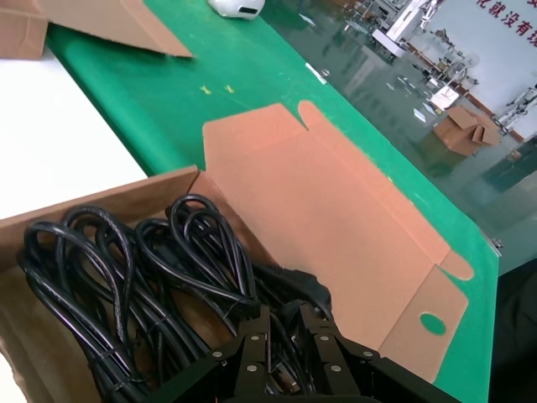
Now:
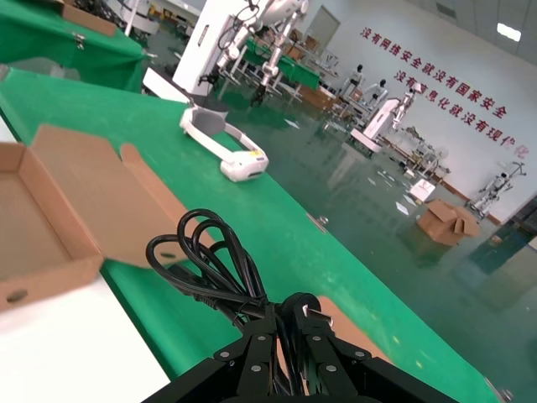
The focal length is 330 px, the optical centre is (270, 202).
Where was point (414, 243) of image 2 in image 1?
[428, 151]
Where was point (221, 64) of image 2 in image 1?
out of view
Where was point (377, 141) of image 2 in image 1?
[400, 44]
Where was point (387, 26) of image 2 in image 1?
out of view
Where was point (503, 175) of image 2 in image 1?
[536, 86]
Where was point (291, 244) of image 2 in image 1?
[284, 82]
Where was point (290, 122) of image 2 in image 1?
[306, 19]
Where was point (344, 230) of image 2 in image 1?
hidden
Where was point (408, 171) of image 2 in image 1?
[431, 80]
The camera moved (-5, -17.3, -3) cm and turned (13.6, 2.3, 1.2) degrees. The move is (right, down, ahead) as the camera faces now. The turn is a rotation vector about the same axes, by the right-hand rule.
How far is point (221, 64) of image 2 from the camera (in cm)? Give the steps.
Same point in image 1: out of view, so can't triangulate
Depth ~ 231.8 cm
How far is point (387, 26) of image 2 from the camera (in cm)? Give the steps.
Same point in image 1: out of view, so can't triangulate
Depth ~ 656.8 cm
